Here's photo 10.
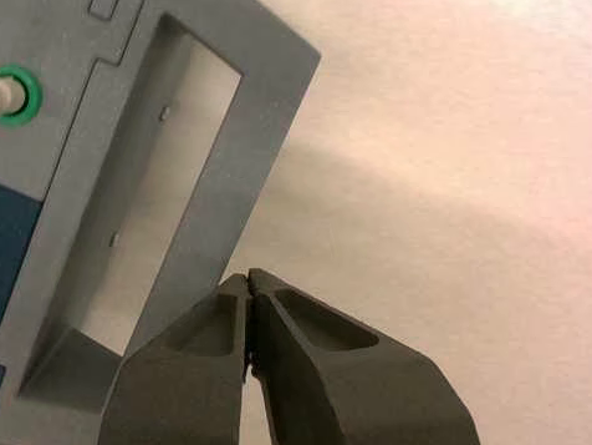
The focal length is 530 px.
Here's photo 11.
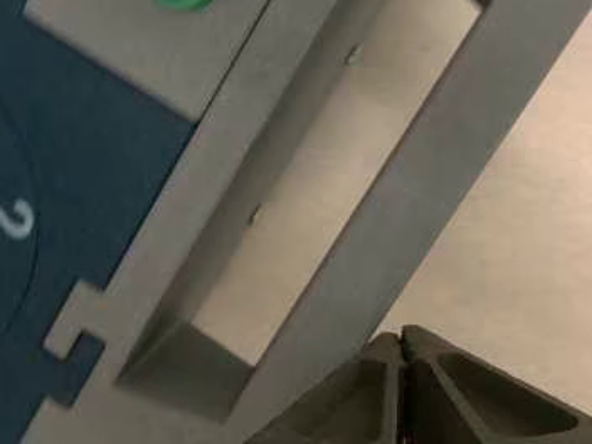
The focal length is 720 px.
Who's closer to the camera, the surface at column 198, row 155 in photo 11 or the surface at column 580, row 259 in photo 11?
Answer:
the surface at column 198, row 155 in photo 11
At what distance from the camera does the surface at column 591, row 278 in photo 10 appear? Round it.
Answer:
around 24 centimeters
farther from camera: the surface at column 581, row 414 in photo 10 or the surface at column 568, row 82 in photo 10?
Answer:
the surface at column 581, row 414 in photo 10
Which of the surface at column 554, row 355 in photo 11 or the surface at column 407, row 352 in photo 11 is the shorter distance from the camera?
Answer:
the surface at column 407, row 352 in photo 11
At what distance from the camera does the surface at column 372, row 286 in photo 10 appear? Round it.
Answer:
around 23 centimeters
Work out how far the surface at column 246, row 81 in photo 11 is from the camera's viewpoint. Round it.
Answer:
around 13 centimeters
